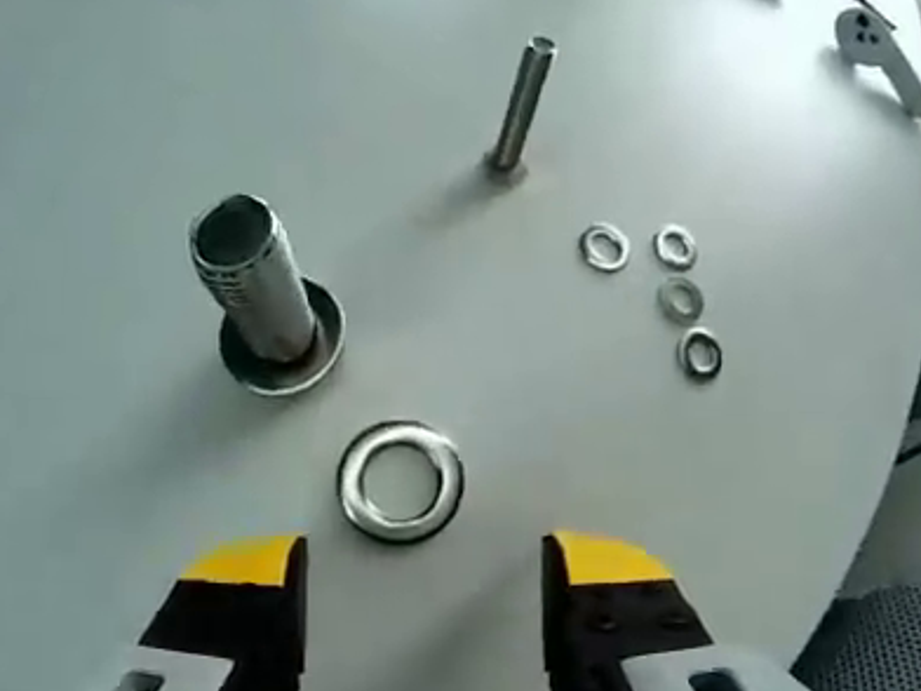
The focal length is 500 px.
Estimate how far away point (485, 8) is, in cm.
22.7
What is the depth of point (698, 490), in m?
0.14
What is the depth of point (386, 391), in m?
0.15
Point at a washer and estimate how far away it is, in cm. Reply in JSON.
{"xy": [395, 433], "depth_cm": 14.0}
